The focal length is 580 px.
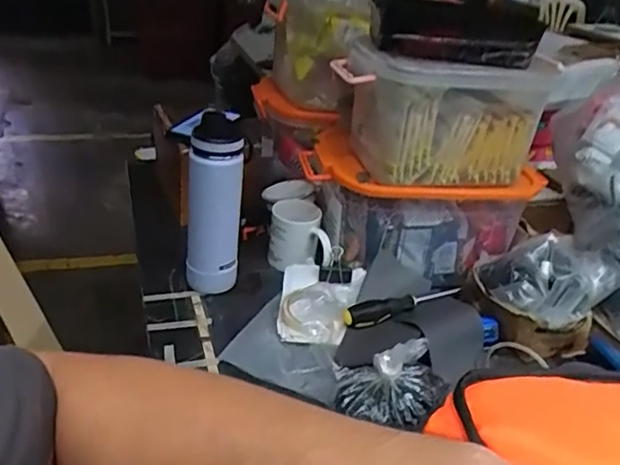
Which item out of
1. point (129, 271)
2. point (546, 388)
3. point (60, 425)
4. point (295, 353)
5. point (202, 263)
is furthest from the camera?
point (129, 271)

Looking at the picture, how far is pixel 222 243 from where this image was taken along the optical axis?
2.701 ft

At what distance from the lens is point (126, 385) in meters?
0.317

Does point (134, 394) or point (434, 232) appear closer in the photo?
point (134, 394)

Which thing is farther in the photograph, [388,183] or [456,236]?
[456,236]

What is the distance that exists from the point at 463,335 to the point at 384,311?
111mm

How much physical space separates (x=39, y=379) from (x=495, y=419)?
0.969 ft

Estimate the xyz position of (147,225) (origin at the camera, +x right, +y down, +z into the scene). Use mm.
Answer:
(-358, -15, 1269)

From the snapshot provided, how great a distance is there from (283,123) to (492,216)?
1.332ft

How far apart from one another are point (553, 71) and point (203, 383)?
2.242ft

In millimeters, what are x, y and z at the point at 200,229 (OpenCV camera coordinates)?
(-159, -5, 840)

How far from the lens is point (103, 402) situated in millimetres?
309

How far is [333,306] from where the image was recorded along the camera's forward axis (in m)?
0.799

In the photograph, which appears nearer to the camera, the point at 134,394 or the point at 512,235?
the point at 134,394

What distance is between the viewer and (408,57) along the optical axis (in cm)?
73.1

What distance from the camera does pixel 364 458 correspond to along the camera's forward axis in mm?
269

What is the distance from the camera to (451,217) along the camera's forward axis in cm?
86.6

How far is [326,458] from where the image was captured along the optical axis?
0.903 ft

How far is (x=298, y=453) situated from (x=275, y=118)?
84.5 cm

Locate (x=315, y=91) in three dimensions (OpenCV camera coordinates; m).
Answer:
(0.010, -0.251, 1.020)

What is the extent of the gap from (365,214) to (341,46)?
0.964 feet

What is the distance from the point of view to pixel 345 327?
0.790 m

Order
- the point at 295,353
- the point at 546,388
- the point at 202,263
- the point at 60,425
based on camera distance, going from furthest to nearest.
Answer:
the point at 202,263, the point at 295,353, the point at 546,388, the point at 60,425
